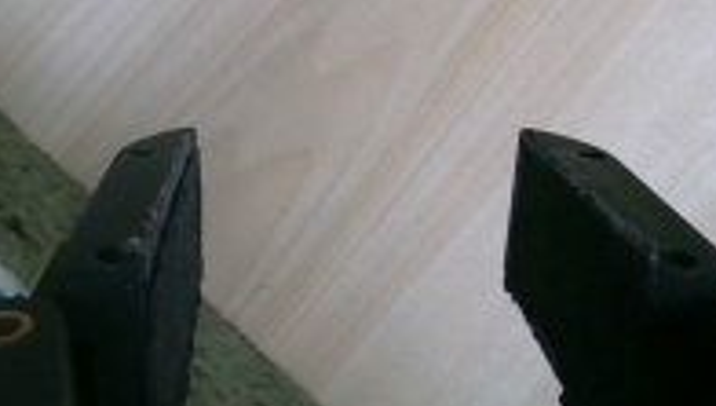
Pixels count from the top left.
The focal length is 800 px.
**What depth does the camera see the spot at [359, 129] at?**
234 millimetres.

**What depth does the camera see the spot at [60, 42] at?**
224 millimetres.

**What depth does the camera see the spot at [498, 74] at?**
236 millimetres.

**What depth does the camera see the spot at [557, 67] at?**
237 millimetres.

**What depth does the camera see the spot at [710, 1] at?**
240 millimetres.

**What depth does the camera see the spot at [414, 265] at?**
239 millimetres.

